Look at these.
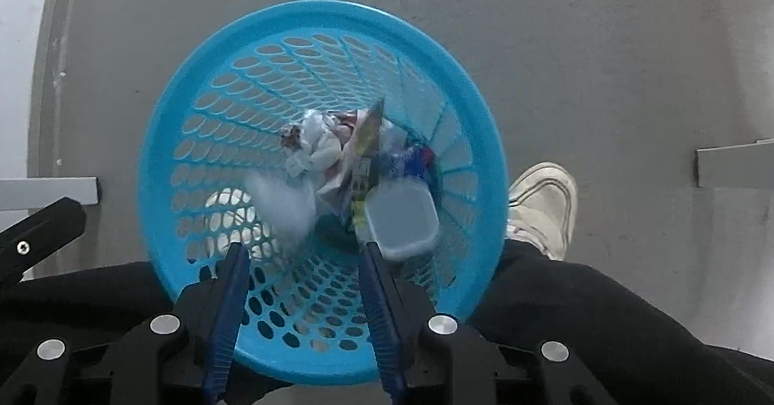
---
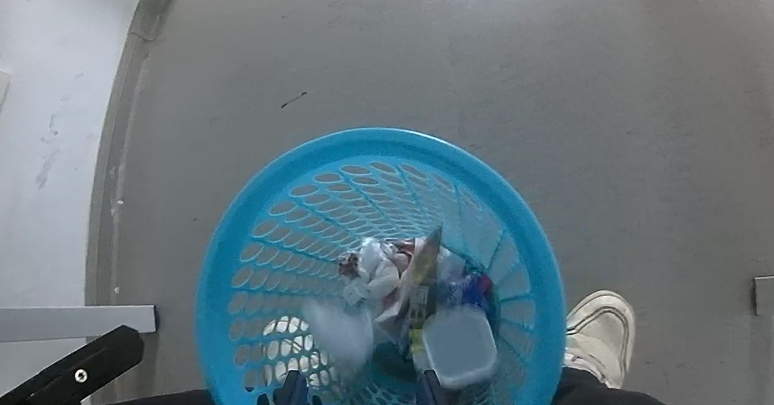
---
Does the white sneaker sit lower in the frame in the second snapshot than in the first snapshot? Yes.
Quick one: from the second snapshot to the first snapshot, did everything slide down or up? Up.
